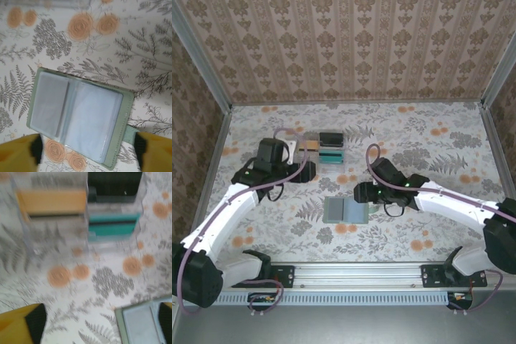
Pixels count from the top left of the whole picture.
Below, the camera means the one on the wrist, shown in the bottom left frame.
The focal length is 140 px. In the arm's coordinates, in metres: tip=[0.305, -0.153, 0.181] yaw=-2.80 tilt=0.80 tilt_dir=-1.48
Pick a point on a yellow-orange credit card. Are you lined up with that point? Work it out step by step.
Yellow-orange credit card: at (51, 202)
Where the gripper would land, going straight down: (78, 306)
Offset right in the image ≈ -0.052 m
Offset up in the image ≈ 0.144 m
Image right, in the arm's axes = (cos(yaw), sin(yaw)) = (cos(-2.80), sin(-2.80)) = (-0.942, -0.335)
Image up, in the arm's axes = (-sin(yaw), cos(yaw)) = (0.335, -0.942)
Move = offset right × image right + offset up × image up = -0.052 × (-0.942, -0.335) + 0.144 × (0.335, -0.942) = (0.097, -0.118) m
Target = tip + move = (0.305, -0.153) + (0.097, -0.118) = (0.402, -0.271) m
Distance to move = √(0.097² + (-0.118)²) = 0.153 m
Lined up (within 0.02 m)? 0.153 ≥ 0.02, so no
